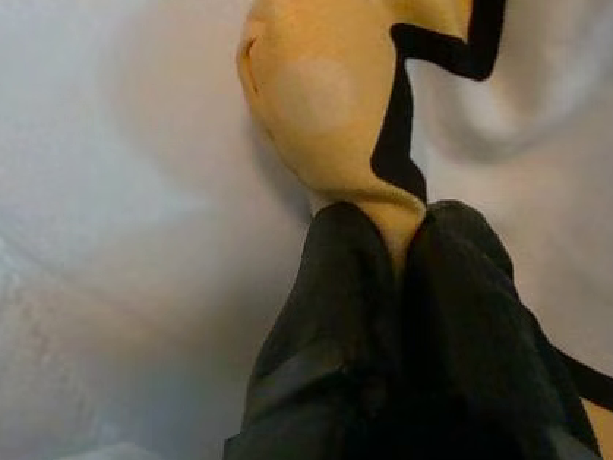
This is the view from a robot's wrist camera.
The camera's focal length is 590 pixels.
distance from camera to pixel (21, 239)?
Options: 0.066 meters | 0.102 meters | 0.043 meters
0.102 meters
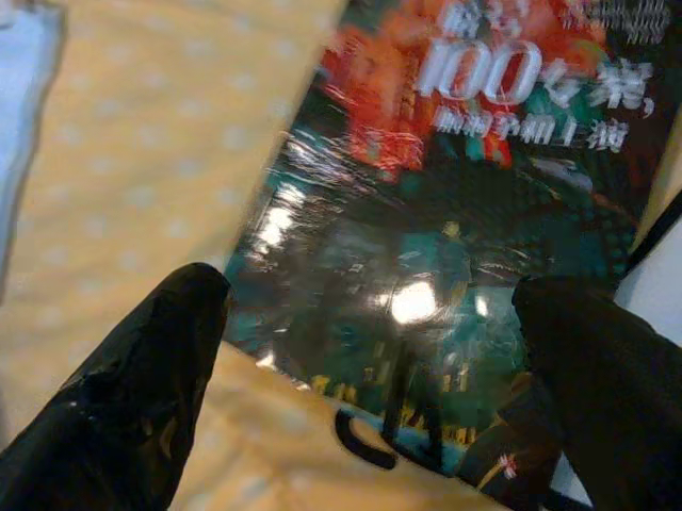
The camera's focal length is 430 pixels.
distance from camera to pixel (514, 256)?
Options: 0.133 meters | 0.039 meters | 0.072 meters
0.133 meters
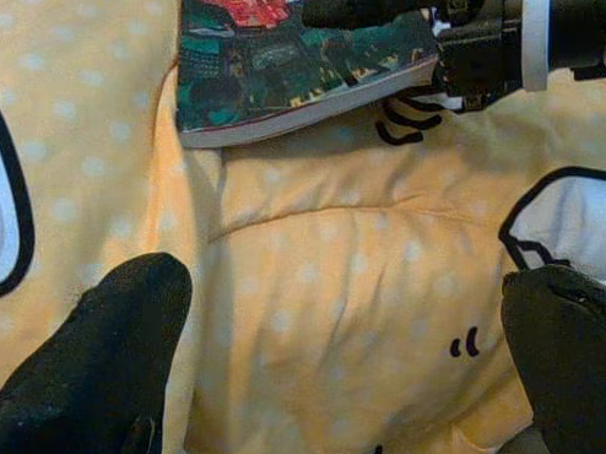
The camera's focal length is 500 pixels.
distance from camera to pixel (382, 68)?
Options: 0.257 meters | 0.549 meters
0.257 meters
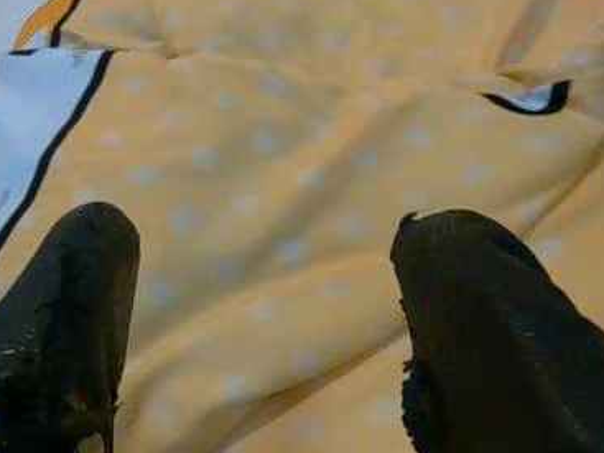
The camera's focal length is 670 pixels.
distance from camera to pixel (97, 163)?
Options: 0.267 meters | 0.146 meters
0.267 meters
